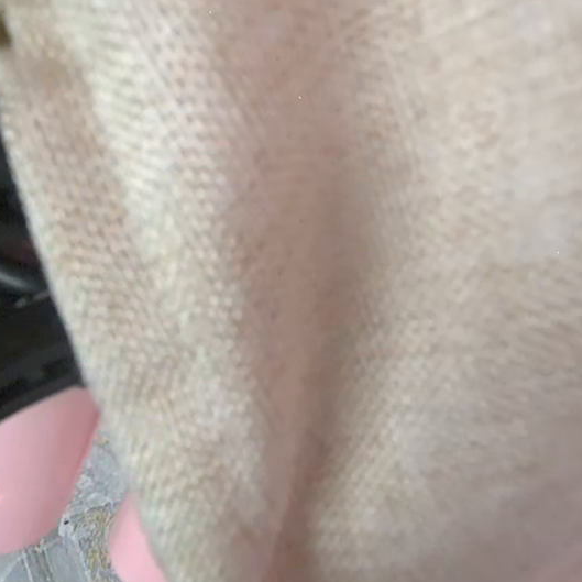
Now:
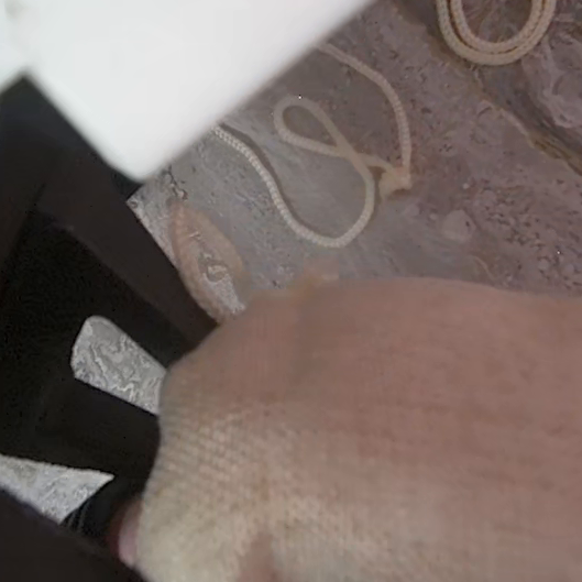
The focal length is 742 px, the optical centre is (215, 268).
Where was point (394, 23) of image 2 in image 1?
out of view
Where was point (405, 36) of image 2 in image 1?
out of view
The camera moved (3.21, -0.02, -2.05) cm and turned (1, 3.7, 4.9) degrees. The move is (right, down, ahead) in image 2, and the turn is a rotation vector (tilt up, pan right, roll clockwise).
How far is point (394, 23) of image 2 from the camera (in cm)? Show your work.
In image 1: out of view, so can't triangulate
Depth ≈ 26.4 cm
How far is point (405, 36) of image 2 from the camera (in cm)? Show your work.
In image 1: out of view, so can't triangulate
Depth ≈ 26.2 cm
